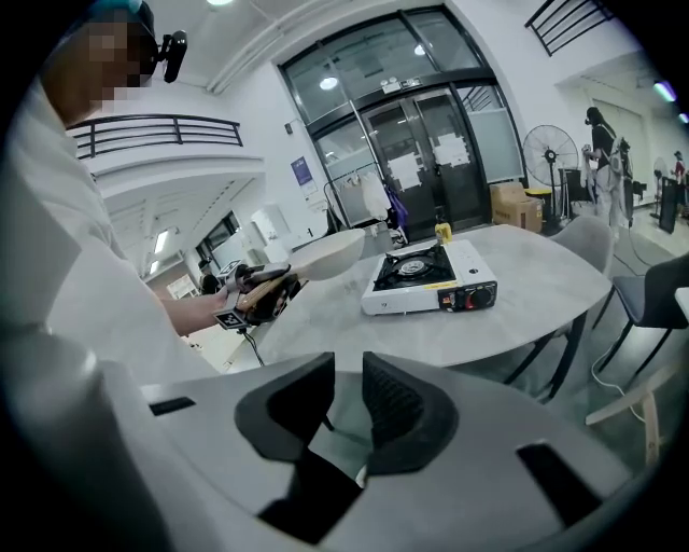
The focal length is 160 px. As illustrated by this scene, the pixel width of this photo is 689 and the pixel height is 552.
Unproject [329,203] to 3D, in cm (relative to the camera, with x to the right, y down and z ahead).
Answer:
(-31.6, -123.8, 265.9)

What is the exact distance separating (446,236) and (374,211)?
2303 millimetres

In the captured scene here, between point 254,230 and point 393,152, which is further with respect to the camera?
point 254,230

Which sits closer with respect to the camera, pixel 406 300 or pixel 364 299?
pixel 406 300

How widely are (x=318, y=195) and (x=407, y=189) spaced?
1.541m

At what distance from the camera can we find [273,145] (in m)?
2.366

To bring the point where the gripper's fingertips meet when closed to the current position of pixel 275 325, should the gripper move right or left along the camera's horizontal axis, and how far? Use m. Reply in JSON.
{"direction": "left", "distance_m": 0.306}

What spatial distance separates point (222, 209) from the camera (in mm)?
3283

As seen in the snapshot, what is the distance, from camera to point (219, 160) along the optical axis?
1.815m

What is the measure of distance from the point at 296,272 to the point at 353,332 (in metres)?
0.227

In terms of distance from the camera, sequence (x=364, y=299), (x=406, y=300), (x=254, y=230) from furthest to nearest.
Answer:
(x=254, y=230) > (x=364, y=299) > (x=406, y=300)

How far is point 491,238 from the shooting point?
55.7cm

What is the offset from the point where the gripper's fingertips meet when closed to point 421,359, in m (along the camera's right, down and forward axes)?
(0.152, 0.115, 0.180)

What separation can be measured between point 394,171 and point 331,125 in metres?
1.397

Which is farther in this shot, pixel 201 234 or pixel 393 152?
pixel 201 234

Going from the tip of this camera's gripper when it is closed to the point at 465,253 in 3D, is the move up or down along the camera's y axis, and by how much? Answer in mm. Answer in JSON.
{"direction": "up", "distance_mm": 113}

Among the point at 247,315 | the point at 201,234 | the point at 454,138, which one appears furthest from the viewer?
the point at 201,234

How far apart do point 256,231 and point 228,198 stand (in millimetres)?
1334

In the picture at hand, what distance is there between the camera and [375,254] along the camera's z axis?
8.092 feet

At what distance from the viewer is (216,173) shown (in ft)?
5.915

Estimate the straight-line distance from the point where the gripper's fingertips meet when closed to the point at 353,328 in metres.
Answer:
0.356

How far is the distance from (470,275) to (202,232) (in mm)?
5883

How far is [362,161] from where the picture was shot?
2.466 meters

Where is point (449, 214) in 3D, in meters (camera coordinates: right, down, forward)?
(1.756, -1.061, 2.465)

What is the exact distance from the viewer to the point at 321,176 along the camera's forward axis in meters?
2.506

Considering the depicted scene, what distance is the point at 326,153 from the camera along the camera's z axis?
2559mm

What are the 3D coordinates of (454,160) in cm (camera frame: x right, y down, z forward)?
(172.0, -185.7, 202.4)
